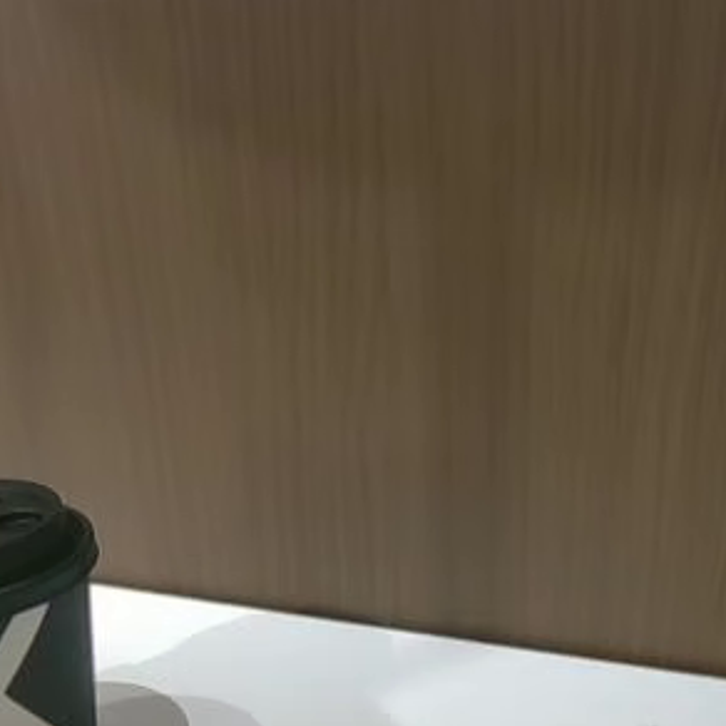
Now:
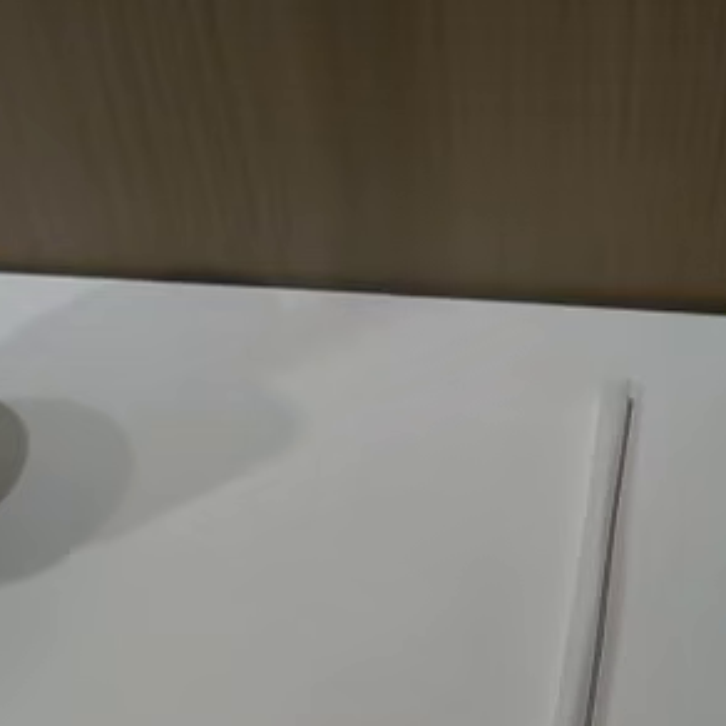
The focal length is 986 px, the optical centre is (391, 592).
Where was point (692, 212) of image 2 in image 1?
[707, 603]
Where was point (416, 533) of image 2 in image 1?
out of view
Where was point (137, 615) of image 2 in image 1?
out of view
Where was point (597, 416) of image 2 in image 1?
out of view
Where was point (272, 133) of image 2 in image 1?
[396, 521]
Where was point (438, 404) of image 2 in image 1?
out of view
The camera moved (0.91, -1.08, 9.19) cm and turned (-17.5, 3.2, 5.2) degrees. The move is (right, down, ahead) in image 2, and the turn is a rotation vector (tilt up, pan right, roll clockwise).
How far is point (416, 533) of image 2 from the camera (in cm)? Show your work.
Match in image 1: out of view, so can't triangulate
Depth by eye ≈ 27.5 cm
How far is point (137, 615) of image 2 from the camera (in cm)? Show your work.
Match in image 1: out of view, so can't triangulate
Depth by eye ≈ 25.7 cm
